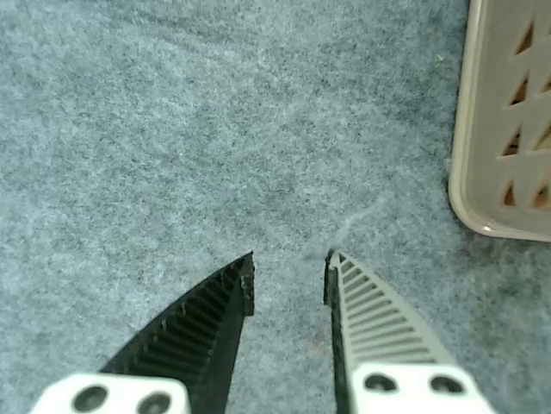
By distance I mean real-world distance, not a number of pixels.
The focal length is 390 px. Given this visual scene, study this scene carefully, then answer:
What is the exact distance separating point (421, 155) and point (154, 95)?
0.345 feet

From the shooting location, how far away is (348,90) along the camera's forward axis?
0.149 metres

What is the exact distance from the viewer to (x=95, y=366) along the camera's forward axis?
154 millimetres

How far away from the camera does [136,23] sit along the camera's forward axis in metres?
0.150

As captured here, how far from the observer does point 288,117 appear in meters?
0.149

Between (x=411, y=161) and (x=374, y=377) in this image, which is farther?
(x=411, y=161)

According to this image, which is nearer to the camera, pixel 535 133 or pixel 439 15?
pixel 535 133

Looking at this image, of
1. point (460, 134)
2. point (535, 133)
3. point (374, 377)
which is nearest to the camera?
point (374, 377)

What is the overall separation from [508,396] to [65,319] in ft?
0.572

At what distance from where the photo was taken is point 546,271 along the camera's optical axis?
5.89 inches

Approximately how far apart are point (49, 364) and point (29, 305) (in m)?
0.025

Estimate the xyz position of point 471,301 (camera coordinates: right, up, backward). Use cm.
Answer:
(7.6, -3.6, -15.0)

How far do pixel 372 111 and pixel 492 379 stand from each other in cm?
11.2

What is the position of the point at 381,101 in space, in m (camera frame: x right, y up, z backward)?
(0.041, 0.040, -0.149)

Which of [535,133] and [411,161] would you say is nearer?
[535,133]

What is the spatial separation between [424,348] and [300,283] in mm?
72

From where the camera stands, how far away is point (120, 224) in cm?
15.3

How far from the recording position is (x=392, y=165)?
14.9cm

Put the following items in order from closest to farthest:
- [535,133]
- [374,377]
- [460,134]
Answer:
[374,377], [535,133], [460,134]

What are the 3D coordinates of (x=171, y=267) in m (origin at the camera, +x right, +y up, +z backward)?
(-0.040, -0.024, -0.153)

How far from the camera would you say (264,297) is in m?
0.151

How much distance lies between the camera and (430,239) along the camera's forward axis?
150 millimetres
